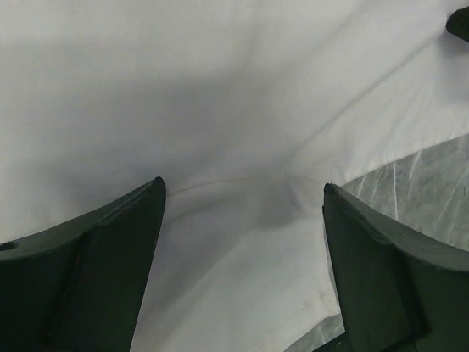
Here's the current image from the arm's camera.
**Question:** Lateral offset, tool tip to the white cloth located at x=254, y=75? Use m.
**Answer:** right: 0.004

